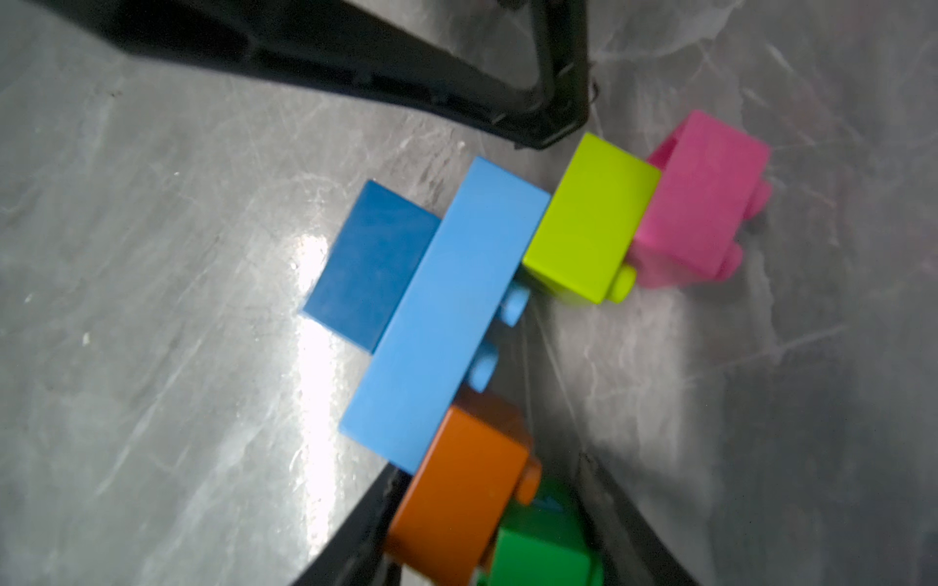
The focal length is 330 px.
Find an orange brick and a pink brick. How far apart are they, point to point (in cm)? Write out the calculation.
Orange brick: pixel (480, 465), depth ≈ 6.6 cm
Pink brick: pixel (711, 192), depth ≈ 6.8 cm
Offset across the image ≈ 7.0 cm
Depth offset = 6.8 - 6.6 = 0.2 cm
Total distance = √(offset across the image² + depth offset²) = √(7.0² + 0.2²) = 7.0 cm
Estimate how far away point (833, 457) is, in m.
0.094
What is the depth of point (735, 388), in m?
0.097
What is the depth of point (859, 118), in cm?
10.2
